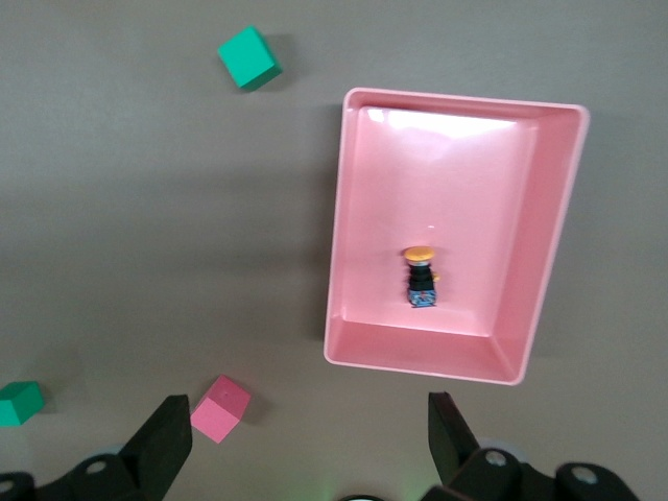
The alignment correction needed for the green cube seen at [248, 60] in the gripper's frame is 8.5 centimeters to the left and 24.2 centimeters up.
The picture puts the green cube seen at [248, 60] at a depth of 45.6 centimeters.
